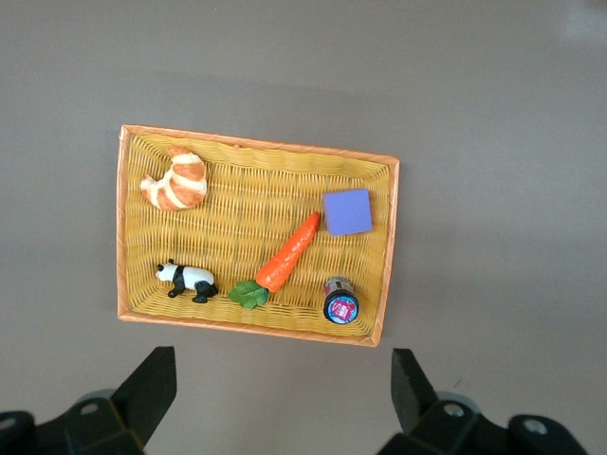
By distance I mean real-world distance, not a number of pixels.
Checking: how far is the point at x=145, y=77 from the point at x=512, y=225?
Looks like 24.6 inches.
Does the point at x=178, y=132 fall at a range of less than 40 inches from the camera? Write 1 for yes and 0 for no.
1
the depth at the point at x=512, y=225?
23.5 inches or so.
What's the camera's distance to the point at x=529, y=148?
Looks like 22.9 inches.
